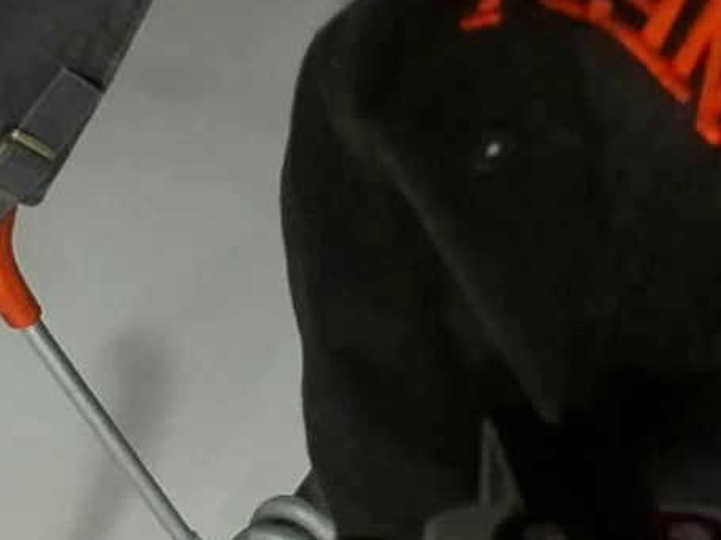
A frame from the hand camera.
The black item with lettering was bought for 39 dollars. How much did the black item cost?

39 dollars

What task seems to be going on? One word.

Unclear

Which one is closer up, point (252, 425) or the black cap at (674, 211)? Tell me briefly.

The black cap at (674, 211) is closest.

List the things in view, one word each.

fabric, lettering, rod, coil, strap

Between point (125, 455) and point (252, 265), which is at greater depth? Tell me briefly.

Point (252, 265), I'd say.

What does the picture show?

A large black item with orange lettering fills the right side, with an orange-ended metal rod and a dark grey strapped item on the left against a pale grey surface.

